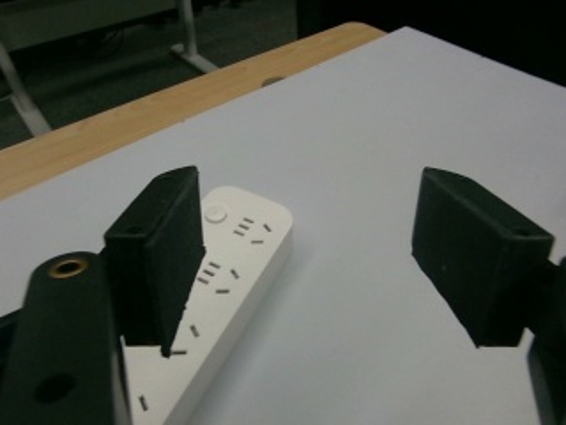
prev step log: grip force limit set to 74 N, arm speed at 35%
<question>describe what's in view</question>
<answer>A wrist-level view of two black gripper fingers over a white-covered table with a wood edge, with a white multi-socket power strip lying near the left finger.</answer>
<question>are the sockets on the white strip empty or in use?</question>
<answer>visible ones are empty</answer>
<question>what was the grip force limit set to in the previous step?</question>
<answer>74 N</answer>
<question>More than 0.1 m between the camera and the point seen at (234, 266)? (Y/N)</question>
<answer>Y</answer>
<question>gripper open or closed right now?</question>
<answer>The gripper is open, with a wide gap between its fingers.</answer>
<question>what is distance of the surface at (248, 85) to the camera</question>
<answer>~0.485 m</answer>
